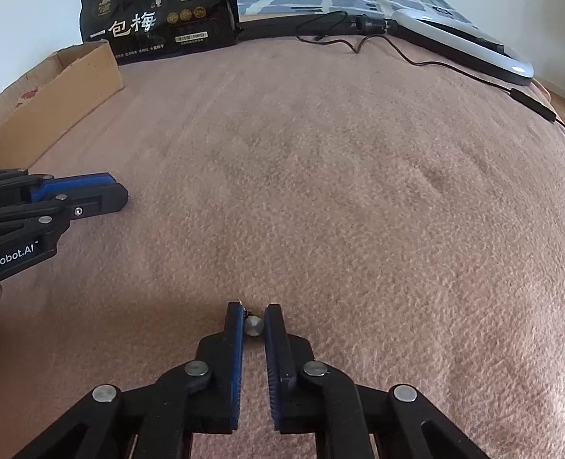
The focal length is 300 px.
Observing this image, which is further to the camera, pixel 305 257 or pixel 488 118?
pixel 488 118

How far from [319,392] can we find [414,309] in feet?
0.248

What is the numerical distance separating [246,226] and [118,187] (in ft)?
0.272

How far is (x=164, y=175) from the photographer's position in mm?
181

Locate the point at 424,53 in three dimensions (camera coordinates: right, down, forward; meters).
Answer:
(0.191, -0.224, 0.300)

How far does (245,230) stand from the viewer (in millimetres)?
152

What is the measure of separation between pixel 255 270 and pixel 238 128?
0.117m

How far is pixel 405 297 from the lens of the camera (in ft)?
0.416

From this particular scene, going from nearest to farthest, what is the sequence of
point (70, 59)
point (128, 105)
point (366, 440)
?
point (366, 440)
point (128, 105)
point (70, 59)

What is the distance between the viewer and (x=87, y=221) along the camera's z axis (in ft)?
0.533

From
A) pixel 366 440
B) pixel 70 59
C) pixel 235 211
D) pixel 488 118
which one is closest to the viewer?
pixel 366 440

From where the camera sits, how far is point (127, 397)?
0.196ft

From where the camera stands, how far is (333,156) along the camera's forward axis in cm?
18.2

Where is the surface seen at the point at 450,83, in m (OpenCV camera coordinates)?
(0.185, -0.155, 0.253)

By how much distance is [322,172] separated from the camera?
0.174 m

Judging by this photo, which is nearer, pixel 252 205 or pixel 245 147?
pixel 252 205

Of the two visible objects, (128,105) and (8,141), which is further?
(128,105)

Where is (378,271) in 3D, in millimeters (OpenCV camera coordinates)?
(46, 19, 135)

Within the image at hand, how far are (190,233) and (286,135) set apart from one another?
96 mm

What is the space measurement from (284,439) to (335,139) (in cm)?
17.6

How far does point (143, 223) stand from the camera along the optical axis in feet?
0.519

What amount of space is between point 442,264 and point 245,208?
0.110 metres

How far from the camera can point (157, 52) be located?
1.075 feet
